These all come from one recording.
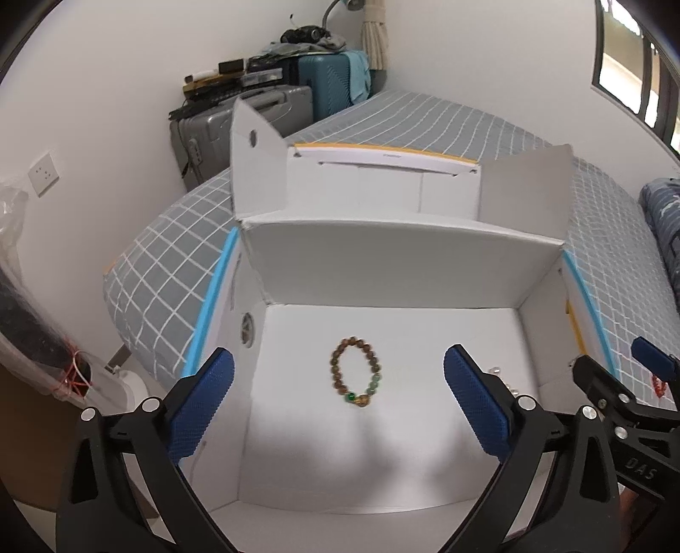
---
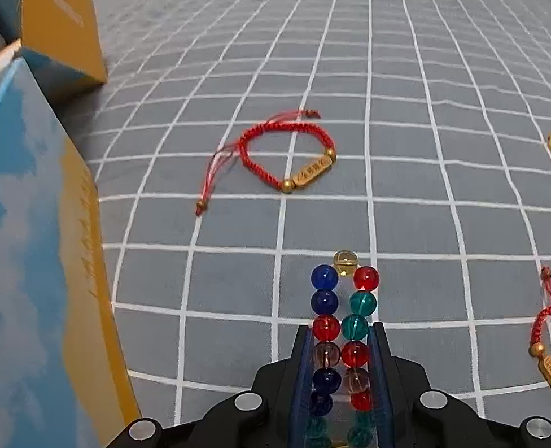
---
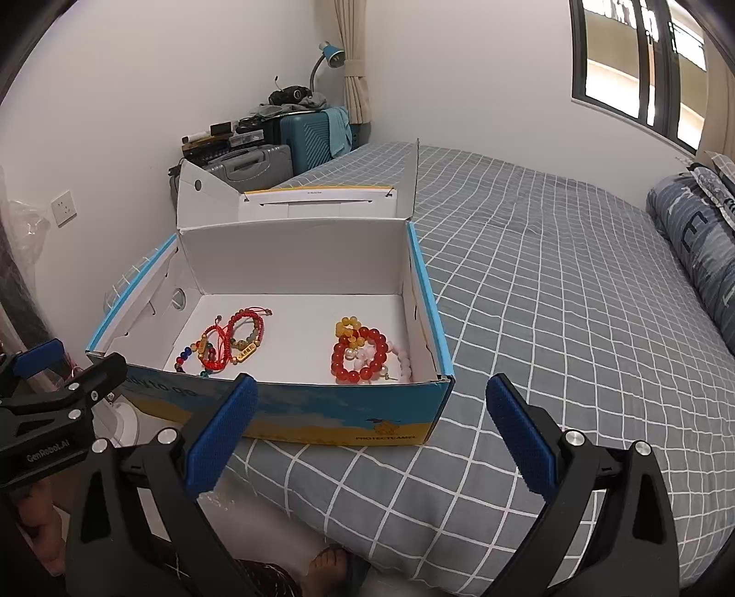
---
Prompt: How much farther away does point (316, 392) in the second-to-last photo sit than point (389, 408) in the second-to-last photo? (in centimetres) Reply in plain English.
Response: Just about 3.6 cm.

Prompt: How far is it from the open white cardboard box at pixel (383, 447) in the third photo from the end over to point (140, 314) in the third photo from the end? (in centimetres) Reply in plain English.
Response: That's roughly 34.6 cm.

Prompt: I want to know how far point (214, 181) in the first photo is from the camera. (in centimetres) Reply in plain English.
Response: Looks like 48.2 cm.

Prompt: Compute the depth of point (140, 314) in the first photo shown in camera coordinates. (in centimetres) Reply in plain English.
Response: About 28.8 cm from the camera.

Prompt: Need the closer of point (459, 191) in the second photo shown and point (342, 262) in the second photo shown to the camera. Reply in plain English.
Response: It's point (342, 262) in the second photo shown.

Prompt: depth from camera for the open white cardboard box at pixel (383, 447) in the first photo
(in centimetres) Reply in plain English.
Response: 20.1 cm or so.

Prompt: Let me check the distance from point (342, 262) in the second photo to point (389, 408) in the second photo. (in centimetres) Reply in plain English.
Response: Roughly 6.6 cm.

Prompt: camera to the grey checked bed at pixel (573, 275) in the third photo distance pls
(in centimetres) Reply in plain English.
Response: About 49.2 cm.

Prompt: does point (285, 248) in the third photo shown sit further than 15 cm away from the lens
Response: yes

